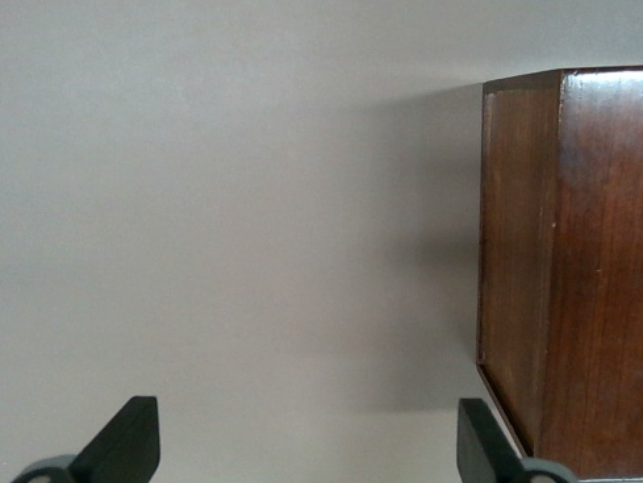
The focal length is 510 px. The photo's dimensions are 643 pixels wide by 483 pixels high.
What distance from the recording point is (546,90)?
1.253 feet

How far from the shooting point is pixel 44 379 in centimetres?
67.2

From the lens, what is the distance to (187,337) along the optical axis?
65.0 centimetres

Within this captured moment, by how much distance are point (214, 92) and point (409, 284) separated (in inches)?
12.57

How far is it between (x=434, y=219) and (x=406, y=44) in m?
0.200

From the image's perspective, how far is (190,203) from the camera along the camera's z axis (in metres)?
0.607

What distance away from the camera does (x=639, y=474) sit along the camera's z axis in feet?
1.403

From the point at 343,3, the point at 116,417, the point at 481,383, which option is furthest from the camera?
the point at 481,383

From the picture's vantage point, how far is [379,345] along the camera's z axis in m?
0.641

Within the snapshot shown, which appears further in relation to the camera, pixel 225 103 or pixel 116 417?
pixel 225 103

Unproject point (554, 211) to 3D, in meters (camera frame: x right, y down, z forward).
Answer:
(0.177, -0.023, 0.379)

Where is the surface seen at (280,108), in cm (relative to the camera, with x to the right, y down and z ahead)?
(-4.5, -15.0, 57.4)

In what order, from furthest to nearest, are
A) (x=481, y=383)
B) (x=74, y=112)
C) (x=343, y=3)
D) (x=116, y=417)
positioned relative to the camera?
1. (x=481, y=383)
2. (x=74, y=112)
3. (x=343, y=3)
4. (x=116, y=417)

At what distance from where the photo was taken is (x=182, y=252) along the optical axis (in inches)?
24.49

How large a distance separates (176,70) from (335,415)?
1.526 ft

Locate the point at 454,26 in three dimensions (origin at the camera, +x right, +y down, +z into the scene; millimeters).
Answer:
(145, -233, 543)

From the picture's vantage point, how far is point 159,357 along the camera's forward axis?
658 mm

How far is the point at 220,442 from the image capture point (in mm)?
685

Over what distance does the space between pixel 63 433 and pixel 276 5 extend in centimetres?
60.6

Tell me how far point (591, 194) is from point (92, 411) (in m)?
0.644

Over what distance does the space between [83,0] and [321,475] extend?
649mm

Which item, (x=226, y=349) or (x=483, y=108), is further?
(x=226, y=349)

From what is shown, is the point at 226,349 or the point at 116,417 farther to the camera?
the point at 226,349
